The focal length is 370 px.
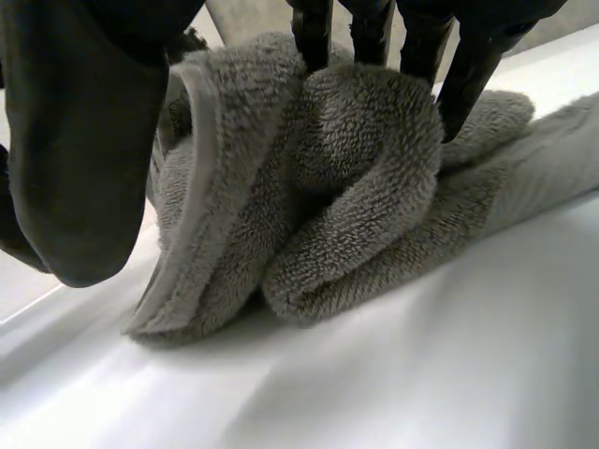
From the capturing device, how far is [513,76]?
478mm

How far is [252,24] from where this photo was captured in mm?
820

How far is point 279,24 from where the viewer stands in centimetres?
78.3

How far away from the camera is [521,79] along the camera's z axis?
44.9 cm

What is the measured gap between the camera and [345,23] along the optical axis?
2.317 feet

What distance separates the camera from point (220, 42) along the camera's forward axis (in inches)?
34.60

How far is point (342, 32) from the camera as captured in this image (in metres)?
0.718

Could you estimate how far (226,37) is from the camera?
876 mm
